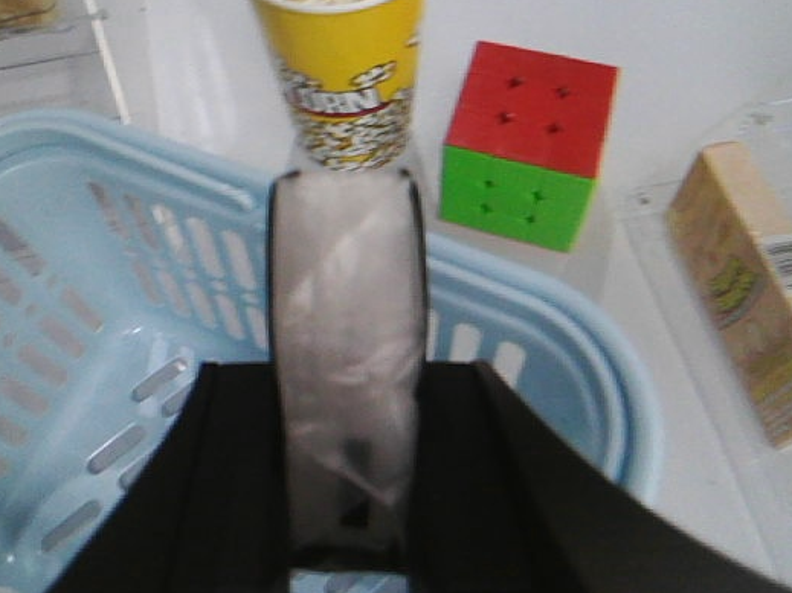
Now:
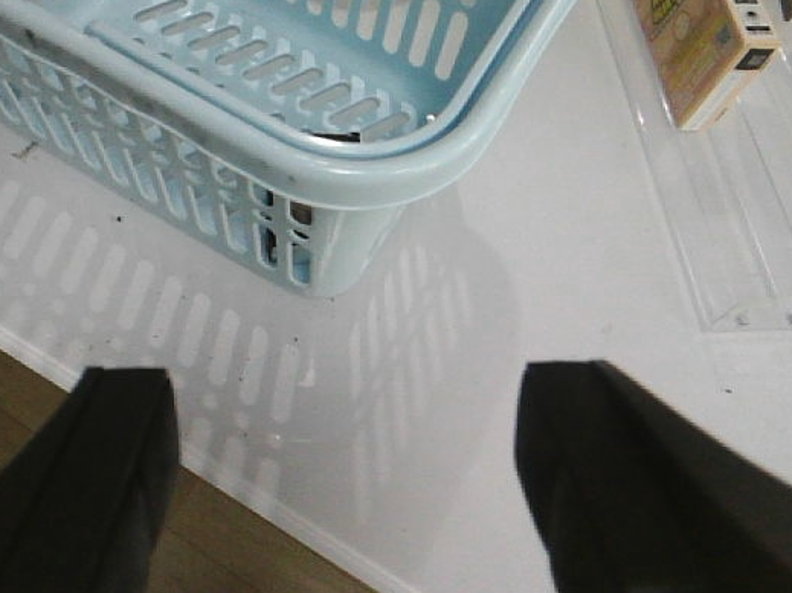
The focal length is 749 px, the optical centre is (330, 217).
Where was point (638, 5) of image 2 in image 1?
[694, 276]
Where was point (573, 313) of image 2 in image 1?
out of view
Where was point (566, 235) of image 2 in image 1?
out of view
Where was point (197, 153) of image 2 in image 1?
out of view
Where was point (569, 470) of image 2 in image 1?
on the gripper
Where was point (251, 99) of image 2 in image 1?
hidden
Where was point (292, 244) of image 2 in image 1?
out of view
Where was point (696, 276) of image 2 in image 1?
out of view
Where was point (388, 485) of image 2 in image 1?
out of view
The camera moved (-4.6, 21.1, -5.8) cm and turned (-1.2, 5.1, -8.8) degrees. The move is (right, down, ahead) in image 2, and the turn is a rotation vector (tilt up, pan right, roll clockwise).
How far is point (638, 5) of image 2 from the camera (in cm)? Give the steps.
Same point in image 1: (694, 276)
Lens distortion: small
With the camera's turn undone = (694, 276) rotated by (1.2, -5.1, 8.8) degrees = (603, 306)
Disparity in y = 306 − 5 = 301 px
Pixels from centre = 306 − 217 = 89 px
Depth = (focal length × move down − pixels from centre × move ahead) / disparity = (749 × 21.1 − 89 × (-5.8)) / 301 = (15803.9 − (-516.2)) / 301 = 16320.1 / 301 = 54.2 cm
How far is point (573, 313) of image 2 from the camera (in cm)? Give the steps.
Same point in image 1: out of view, so can't triangulate
Estimated depth ≈ 43.5 cm
